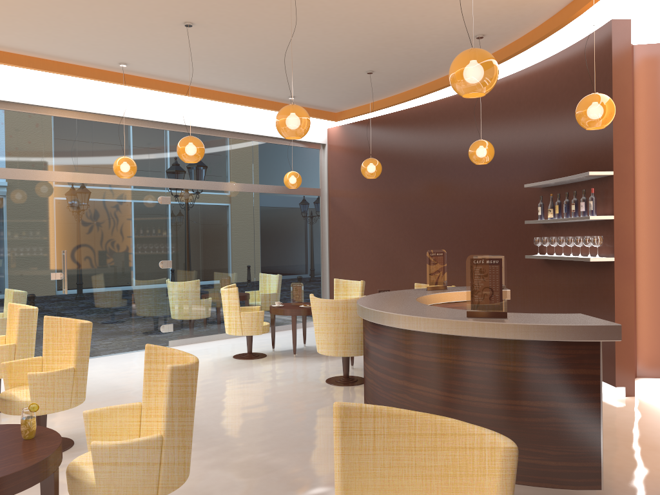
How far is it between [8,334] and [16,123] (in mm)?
3041

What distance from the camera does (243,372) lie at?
7.11 m

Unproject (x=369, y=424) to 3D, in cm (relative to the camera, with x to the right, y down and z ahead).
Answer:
(15, 66, 212)

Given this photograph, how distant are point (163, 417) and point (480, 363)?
1.96m

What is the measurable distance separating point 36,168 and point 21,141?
0.39 m

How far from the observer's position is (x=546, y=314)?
386 cm

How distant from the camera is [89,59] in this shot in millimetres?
7334

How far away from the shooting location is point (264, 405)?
5669mm

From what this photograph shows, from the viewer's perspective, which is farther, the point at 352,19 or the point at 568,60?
the point at 568,60

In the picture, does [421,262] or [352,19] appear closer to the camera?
[352,19]

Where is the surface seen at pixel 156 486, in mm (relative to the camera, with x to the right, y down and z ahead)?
(-860, 1185, 2830)

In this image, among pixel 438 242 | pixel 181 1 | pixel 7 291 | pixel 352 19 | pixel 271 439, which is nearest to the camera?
pixel 271 439

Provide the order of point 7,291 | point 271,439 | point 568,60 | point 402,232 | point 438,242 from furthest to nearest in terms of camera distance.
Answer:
point 402,232, point 438,242, point 7,291, point 568,60, point 271,439

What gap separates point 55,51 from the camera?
276 inches

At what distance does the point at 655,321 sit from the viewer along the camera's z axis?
256 inches

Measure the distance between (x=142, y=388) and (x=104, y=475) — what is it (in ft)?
12.7

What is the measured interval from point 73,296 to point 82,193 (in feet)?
4.78

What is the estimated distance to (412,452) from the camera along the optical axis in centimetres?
207

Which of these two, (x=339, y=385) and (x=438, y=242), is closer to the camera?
(x=339, y=385)

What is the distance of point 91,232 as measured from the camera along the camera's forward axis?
8.17 meters

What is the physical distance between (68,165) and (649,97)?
7.44m

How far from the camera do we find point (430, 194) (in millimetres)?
9079

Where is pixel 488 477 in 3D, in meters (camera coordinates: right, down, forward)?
(0.50, 0.72, 1.80)
